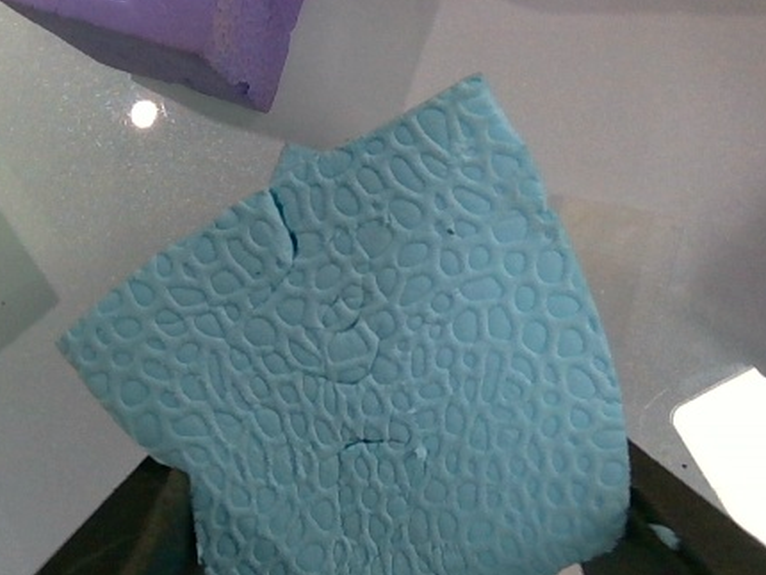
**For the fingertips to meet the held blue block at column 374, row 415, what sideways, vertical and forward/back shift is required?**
0.2 cm left, then 1.5 cm up, then 1.4 cm back

